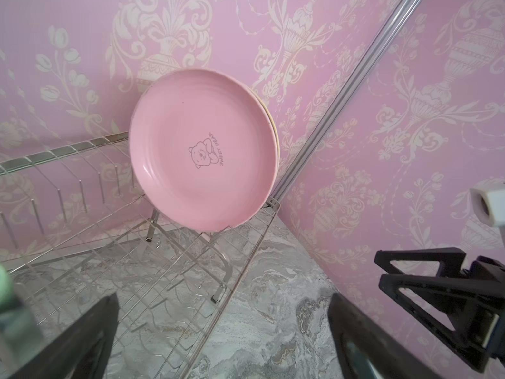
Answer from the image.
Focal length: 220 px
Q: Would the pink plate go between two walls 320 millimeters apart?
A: yes
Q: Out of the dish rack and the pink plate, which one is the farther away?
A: dish rack
